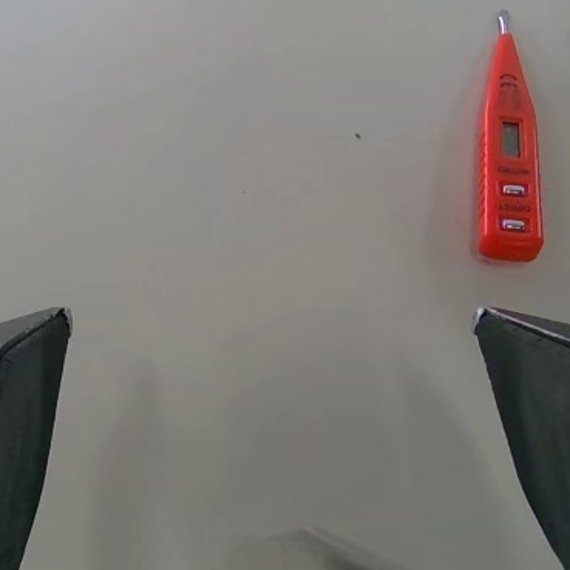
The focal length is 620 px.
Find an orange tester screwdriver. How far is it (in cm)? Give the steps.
Position in the image: (512, 235)
Edge pixels: (482, 135), (536, 135)
Apparent size = 536 - 482 = 54 px
True size ~ 1.5 cm
Depth = focal length * true size / apparent size = 620 * 1.5 / 54 = 17.2 cm
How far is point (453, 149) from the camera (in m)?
0.181
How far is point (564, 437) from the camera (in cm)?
7.8
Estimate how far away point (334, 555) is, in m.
0.123
